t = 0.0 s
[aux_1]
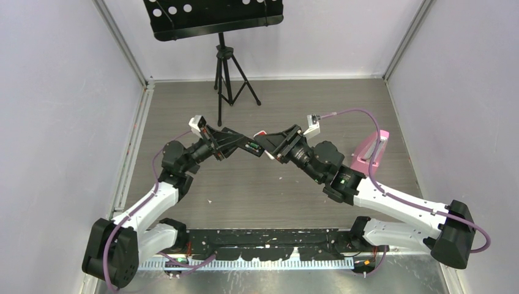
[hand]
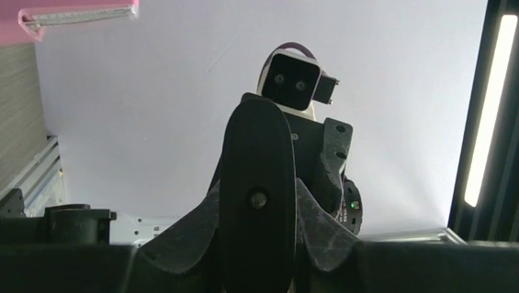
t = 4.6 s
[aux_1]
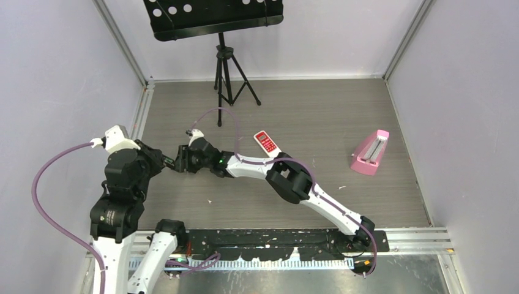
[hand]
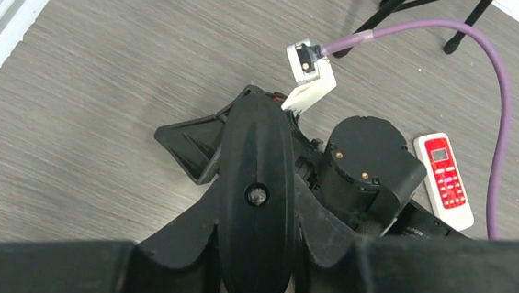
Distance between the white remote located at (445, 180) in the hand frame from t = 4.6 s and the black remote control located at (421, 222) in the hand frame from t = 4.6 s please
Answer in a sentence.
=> The Euclidean distance from the white remote located at (445, 180) in the hand frame from t = 4.6 s to the black remote control located at (421, 222) in the hand frame from t = 4.6 s measures 0.245 meters.
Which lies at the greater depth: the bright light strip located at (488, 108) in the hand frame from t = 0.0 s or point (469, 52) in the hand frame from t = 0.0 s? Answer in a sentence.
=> As for the bright light strip located at (488, 108) in the hand frame from t = 0.0 s and point (469, 52) in the hand frame from t = 0.0 s, the farther away is the bright light strip located at (488, 108) in the hand frame from t = 0.0 s.
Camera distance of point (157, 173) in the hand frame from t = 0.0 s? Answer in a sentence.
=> Point (157, 173) in the hand frame from t = 0.0 s has a depth from the camera of 0.844 meters.
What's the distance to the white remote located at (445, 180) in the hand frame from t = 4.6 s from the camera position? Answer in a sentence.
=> Seen from the camera, the white remote located at (445, 180) in the hand frame from t = 4.6 s lies at a depth of 0.532 meters.
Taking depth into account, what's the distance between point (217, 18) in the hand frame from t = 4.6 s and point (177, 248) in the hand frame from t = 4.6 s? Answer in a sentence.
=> Point (217, 18) in the hand frame from t = 4.6 s and point (177, 248) in the hand frame from t = 4.6 s are 0.453 meters apart.
